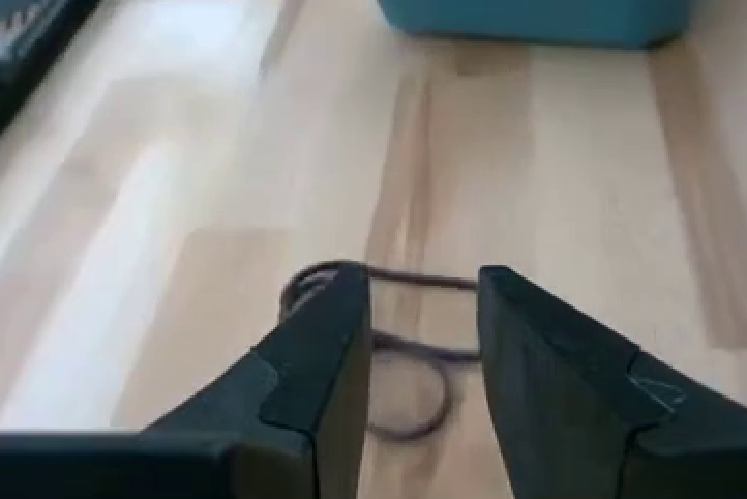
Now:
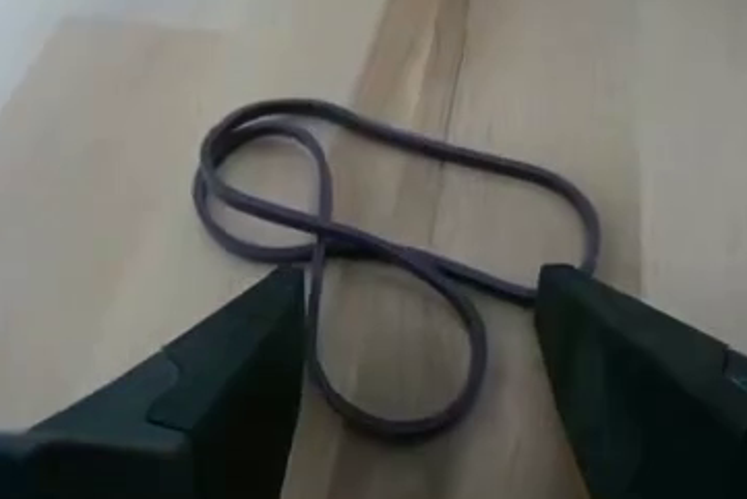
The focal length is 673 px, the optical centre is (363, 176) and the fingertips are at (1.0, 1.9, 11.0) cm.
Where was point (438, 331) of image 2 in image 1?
[423, 383]
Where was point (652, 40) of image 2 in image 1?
[543, 188]
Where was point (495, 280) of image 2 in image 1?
[455, 350]
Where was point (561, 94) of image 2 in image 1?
[489, 233]
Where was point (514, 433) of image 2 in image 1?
[468, 441]
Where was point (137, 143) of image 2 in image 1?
[244, 304]
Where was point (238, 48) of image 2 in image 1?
[298, 237]
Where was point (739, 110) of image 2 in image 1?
[595, 222]
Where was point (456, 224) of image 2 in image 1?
[430, 323]
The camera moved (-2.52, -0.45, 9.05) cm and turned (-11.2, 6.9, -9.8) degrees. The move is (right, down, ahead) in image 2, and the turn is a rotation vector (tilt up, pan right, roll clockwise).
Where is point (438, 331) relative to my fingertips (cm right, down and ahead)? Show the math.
Same point in image 1: (423, 383)
Lens distortion: small
Without the rotation = (423, 383) rotated by (11.2, -6.9, 9.8) degrees = (317, 246)
Parallax in x = 317 - 438 = -121 px
Pixels from centre = 317 - 363 = -46 px
Depth = (focal length × move right - pixels from centre × move ahead) / parallax = (673 × (-2.52) - (-46) × 9.05) / (-121) = (-1695.96 - (-416.3)) / (-121) = -1279.66 / (-121) = 10.6 cm
Right of the camera = (x - centre x) × depth / focal length = (438 - 363) × 10.6 / 673 = 1.2 cm
Down from the camera = (y - centre y) × depth / focal length = (331 - 176) × 10.6 / 673 = 2.4 cm
Offset = (right, down, depth) - fingertips = (1.2, 2.4, 10.6) - (1.0, 1.9, 11.0) = (0.2, 0.5, -0.4) cm
Between the fingers? yes
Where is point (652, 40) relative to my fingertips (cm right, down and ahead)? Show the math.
Same point in image 1: (543, 188)
Lens distortion: small
Without the rotation = (543, 188) rotated by (11.2, -6.9, 9.8) degrees = (467, 80)
Parallax in x = 467 - 652 = -185 px
Pixels from centre = 467 - 363 = 104 px
Depth = (focal length × move right - pixels from centre × move ahead) / parallax = (673 × (-2.52) - 104 × 9.05) / (-185) = (-1695.96 - 941.2) / (-185) = -2637.16 / (-185) = 14.3 cm
Right of the camera = (x - centre x) × depth / focal length = (652 - 363) × 14.3 / 673 = 6.1 cm
Down from the camera = (y - centre y) × depth / focal length = (40 - 176) × 14.3 / 673 = -2.9 cm
Offset = (right, down, depth) - fingertips = (6.1, -2.9, 14.3) - (1.0, 1.9, 11.0) = (5.1, -4.8, 3.3) cm
Between the fingers? no
